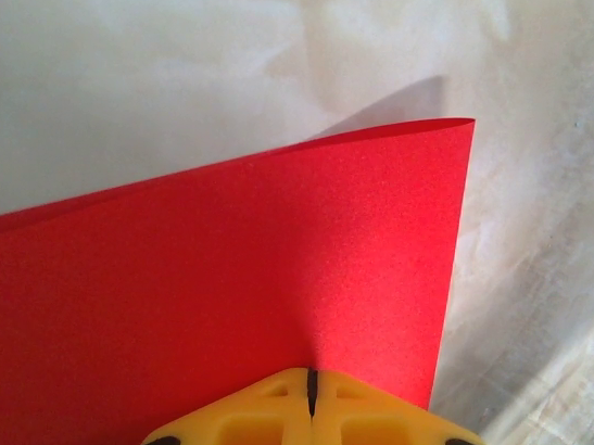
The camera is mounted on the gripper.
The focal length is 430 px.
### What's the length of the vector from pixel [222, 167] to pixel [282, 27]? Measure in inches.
0.9

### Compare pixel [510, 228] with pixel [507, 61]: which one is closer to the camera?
pixel [507, 61]

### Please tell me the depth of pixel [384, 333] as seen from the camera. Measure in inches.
4.0

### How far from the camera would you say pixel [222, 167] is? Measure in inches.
2.5

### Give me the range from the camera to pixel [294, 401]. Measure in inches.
2.9

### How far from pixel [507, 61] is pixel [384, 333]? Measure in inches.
2.8

